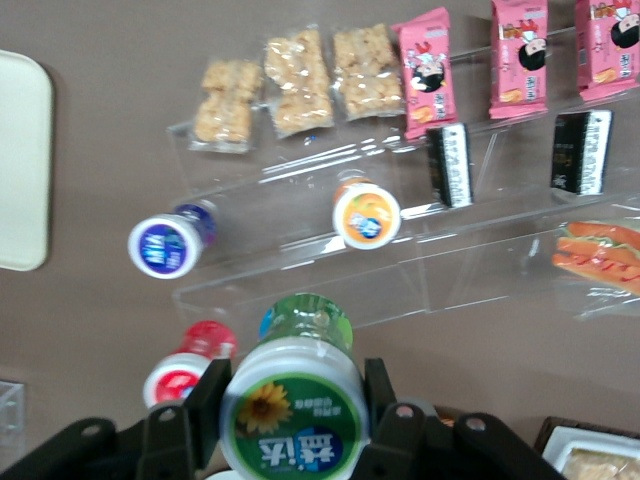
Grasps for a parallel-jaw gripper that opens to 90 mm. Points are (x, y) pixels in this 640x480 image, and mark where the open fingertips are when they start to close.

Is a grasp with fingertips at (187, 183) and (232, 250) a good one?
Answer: No

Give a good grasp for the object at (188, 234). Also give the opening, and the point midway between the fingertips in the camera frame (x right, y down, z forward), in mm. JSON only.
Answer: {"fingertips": [[150, 205], [200, 274]], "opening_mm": 78, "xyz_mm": [-139, 0, 359]}

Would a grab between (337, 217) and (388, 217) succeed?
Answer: No

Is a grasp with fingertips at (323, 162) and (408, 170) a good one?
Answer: No

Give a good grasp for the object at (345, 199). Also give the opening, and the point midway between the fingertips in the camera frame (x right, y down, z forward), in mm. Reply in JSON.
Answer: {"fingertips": [[327, 232], [400, 189]], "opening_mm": 77, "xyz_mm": [36, -27, 354]}

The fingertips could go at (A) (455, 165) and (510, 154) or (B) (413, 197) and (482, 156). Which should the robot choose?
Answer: B

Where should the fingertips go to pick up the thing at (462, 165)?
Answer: [[412, 158], [476, 144]]

